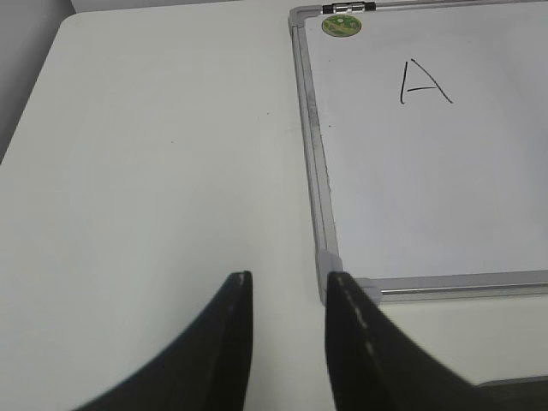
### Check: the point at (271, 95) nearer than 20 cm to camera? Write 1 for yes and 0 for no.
0

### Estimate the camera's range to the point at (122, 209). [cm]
The estimated depth of the point at (122, 209) from the camera is 43.0 cm.

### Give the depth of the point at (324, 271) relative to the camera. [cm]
In this image, the depth of the point at (324, 271) is roughly 37.0 cm.

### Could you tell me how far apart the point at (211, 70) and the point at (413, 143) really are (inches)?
Going straight from the point at (211, 70) to the point at (413, 143) covers 11.0 in.

